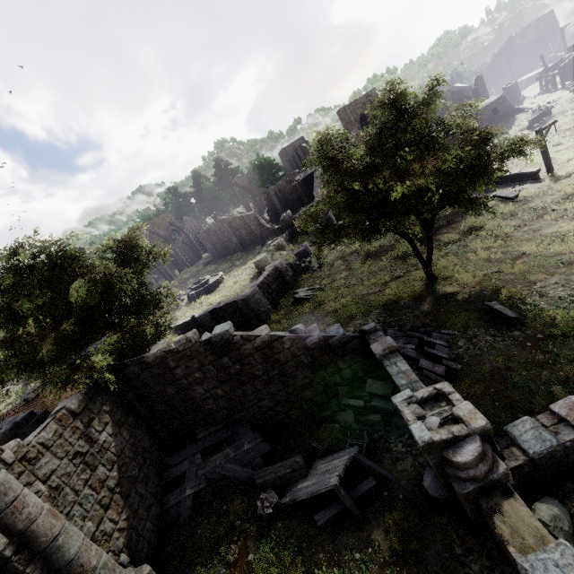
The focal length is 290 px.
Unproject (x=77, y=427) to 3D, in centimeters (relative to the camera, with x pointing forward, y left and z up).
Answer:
(847, 618, -414)

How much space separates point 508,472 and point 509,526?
0.82 metres

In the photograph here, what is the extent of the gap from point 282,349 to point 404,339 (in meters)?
4.93

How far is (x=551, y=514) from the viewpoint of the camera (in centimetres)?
551

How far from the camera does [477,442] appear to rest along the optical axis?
5402 millimetres

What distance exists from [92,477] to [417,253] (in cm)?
1630

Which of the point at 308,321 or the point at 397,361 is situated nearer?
the point at 397,361

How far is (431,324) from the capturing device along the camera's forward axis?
12.7 m

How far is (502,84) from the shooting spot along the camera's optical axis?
239 ft

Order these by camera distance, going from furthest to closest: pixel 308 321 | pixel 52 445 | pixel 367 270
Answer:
pixel 367 270 → pixel 308 321 → pixel 52 445

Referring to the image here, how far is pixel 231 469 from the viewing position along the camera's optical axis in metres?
10.1

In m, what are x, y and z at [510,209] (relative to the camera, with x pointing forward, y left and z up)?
(17.94, -13.99, 4.85)

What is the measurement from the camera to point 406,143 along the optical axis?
12852 millimetres

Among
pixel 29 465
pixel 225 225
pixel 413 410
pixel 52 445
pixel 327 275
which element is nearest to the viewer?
pixel 413 410

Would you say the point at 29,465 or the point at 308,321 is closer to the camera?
the point at 29,465

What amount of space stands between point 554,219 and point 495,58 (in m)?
84.7

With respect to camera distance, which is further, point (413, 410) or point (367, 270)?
point (367, 270)

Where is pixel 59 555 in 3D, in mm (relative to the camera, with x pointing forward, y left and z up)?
(6211, 4920, -5813)

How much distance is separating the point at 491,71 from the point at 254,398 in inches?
3935

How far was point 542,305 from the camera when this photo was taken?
10.7 metres

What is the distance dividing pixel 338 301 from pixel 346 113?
113 ft

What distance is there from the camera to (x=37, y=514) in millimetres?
6148

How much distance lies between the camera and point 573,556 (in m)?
3.84
